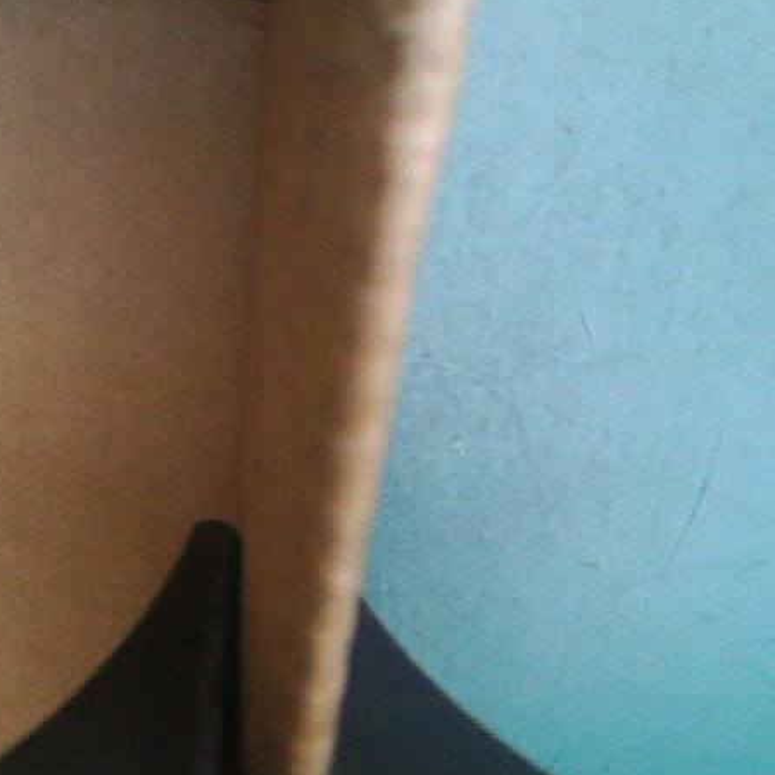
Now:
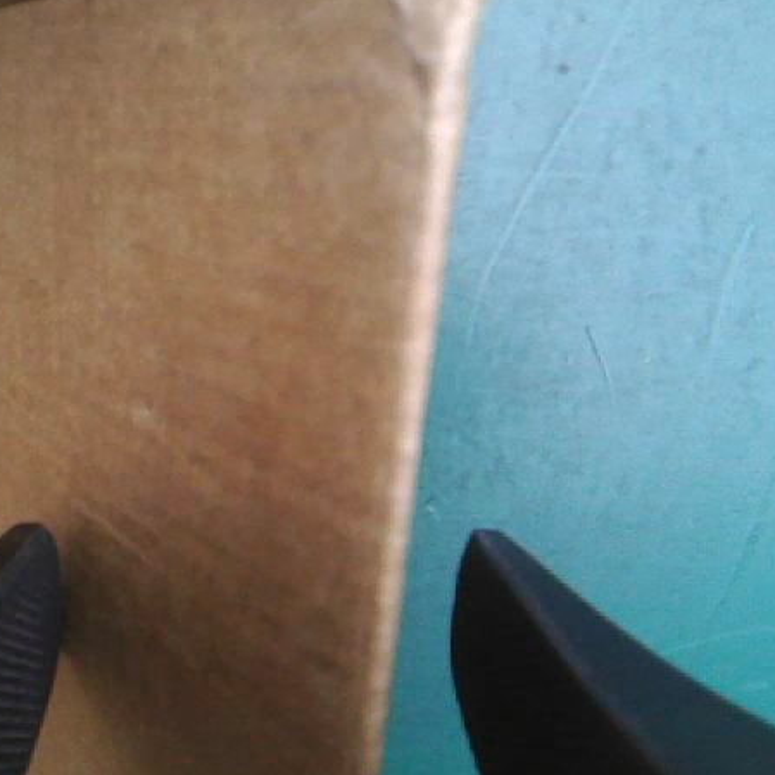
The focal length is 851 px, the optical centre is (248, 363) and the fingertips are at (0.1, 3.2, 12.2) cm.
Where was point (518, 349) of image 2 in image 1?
[530, 323]
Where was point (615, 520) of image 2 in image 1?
[600, 465]
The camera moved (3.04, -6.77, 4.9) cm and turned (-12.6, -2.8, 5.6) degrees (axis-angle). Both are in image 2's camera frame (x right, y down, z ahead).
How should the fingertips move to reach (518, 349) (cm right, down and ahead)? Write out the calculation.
In image 1: (530, 323)
Lens distortion: small
Corrected for the turn = (530, 323) rotated by (12.6, 2.8, -5.6) degrees = (574, 96)
Shift in y = 96 - 349 = -253 px
Pixels from centre = 96 - 363 = -267 px
Depth = (focal length * move down - pixels from centre * move ahead) / shift = (851 * (-6.77) - (-267) * 4.9) / (-253) = (-5761.27 - (-1308.3)) / (-253) = -4452.97 / (-253) = 17.6 cm
Right of the camera = (x - centre x) * depth / focal length = (518 - 248) * 17.6 / 851 = 5.6 cm
Down from the camera = (y - centre y) * depth / focal length = (349 - 363) * 17.6 / 851 = -0.3 cm
Offset = (right, down, depth) - fingertips = (5.6, -0.3, 17.6) - (0.1, 3.2, 12.2) = (5.5, -3.5, 5.4) cm
Between the fingers? no
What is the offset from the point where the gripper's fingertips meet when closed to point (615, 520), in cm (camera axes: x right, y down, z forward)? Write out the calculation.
In image 1: (600, 465)
Lens distortion: small
Corrected for the turn = (600, 465) rotated by (12.6, 2.8, -5.6) degrees = (650, 240)
Shift in y = 240 - 520 = -280 px
Pixels from centre = 240 - 363 = -123 px
Depth = (focal length * move down - pixels from centre * move ahead) / shift = (851 * (-6.77) - (-123) * 4.9) / (-280) = (-5761.27 - (-602.7)) / (-280) = -5158.57 / (-280) = 18.4 cm
Right of the camera = (x - centre x) * depth / focal length = (615 - 248) * 18.4 / 851 = 7.9 cm
Down from the camera = (y - centre y) * depth / focal length = (520 - 363) * 18.4 / 851 = 3.4 cm
Offset = (right, down, depth) - fingertips = (7.9, 3.4, 18.4) - (0.1, 3.2, 12.2) = (7.8, 0.2, 6.2) cm
Between the fingers? no
